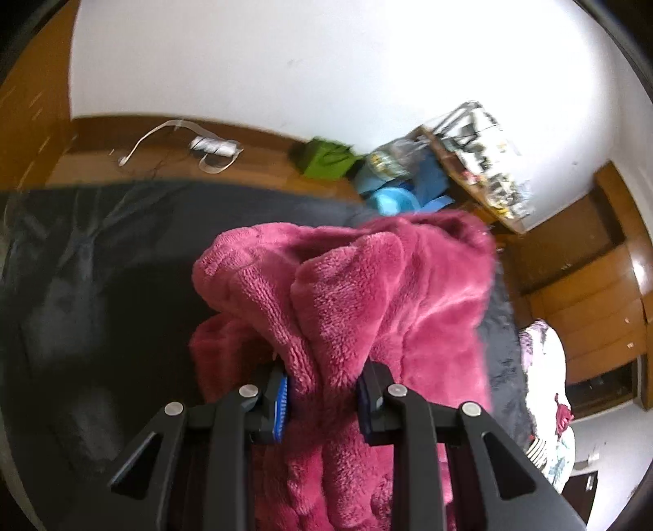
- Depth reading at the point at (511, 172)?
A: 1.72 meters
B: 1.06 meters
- A
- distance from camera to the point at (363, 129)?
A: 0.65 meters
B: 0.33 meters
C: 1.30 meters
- C
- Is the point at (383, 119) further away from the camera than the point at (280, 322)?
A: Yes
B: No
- A
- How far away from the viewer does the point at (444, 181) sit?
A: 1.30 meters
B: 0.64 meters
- A
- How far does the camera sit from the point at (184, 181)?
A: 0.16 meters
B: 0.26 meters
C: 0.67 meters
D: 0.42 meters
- B
